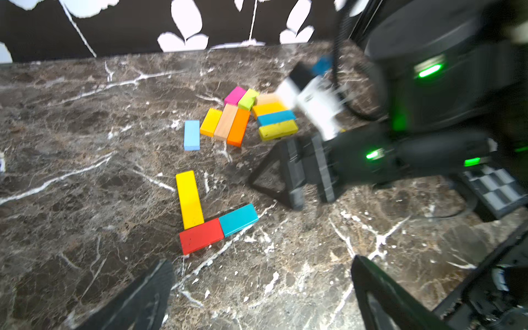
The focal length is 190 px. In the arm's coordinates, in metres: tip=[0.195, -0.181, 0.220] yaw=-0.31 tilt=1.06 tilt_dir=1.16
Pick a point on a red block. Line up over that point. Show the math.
Red block: pixel (206, 234)
Where the gripper would land: (233, 282)
Error right in the picture ≈ -0.046 m
Error up in the picture ≈ 0.057 m
Picture right, in the arm's axes = (cos(yaw), sin(yaw)) = (cos(-0.31), sin(-0.31)) = (0.952, -0.305)
Picture up, in the arm's axes = (-sin(yaw), cos(yaw)) = (0.305, 0.952)
Move = error right × picture right + error up × picture up = -0.046 × (0.952, -0.305) + 0.057 × (0.305, 0.952) = (-0.026, 0.068) m
Goal = tip + move = (0.195, -0.181) + (-0.026, 0.068) = (0.169, -0.113) m
Length of the move = √((-0.026)² + 0.068²) = 0.073 m
Lined up to begin with (within 0.02 m)? 0.073 ≥ 0.02, so no
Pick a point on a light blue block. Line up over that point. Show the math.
Light blue block: pixel (241, 218)
Where the gripper would land: (233, 282)
Error right in the picture ≈ 0.005 m
Error up in the picture ≈ 0.082 m
Picture right, in the arm's axes = (cos(yaw), sin(yaw)) = (cos(-0.31), sin(-0.31)) = (0.952, -0.305)
Picture up, in the arm's axes = (-sin(yaw), cos(yaw)) = (0.305, 0.952)
Move = error right × picture right + error up × picture up = 0.005 × (0.952, -0.305) + 0.082 × (0.305, 0.952) = (0.030, 0.077) m
Goal = tip + move = (0.195, -0.181) + (0.030, 0.077) = (0.225, -0.104) m
Length of the move = √(0.030² + 0.077²) = 0.083 m
Lined up to begin with (within 0.02 m)? 0.083 ≥ 0.02, so no
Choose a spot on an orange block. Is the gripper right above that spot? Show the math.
Orange block: pixel (237, 131)
Where the gripper would land: (233, 282)
Error right in the picture ≈ -0.011 m (measured in the arm's xy plane; from this camera angle, the point appears right of the landing spot)
Error up in the picture ≈ 0.255 m
Picture right, in the arm's axes = (cos(yaw), sin(yaw)) = (cos(-0.31), sin(-0.31)) = (0.952, -0.305)
Picture up, in the arm's axes = (-sin(yaw), cos(yaw)) = (0.305, 0.952)
Move = error right × picture right + error up × picture up = -0.011 × (0.952, -0.305) + 0.255 × (0.305, 0.952) = (0.067, 0.246) m
Goal = tip + move = (0.195, -0.181) + (0.067, 0.246) = (0.262, 0.065) m
Length of the move = √(0.067² + 0.246²) = 0.255 m
Lined up (within 0.02 m)? 0.255 ≥ 0.02, so no
